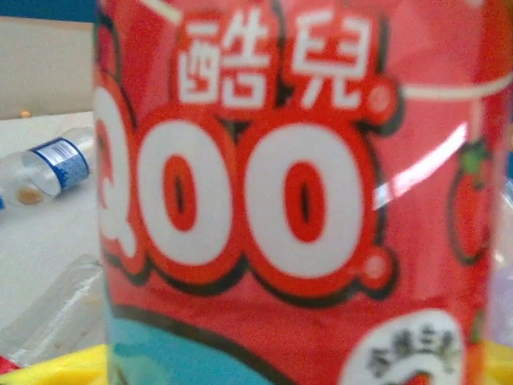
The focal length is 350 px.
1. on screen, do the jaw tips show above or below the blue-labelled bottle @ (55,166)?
In the camera image, the jaw tips are below the blue-labelled bottle @ (55,166).
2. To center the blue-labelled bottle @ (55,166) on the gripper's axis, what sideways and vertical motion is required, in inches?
The alignment correction needed for the blue-labelled bottle @ (55,166) in the tool frame is 10.4 in left and 1.9 in down.
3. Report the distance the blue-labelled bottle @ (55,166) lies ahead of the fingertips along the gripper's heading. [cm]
30.7 cm or so.
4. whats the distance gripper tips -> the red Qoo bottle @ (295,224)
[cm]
I'd put it at 5.3 cm.
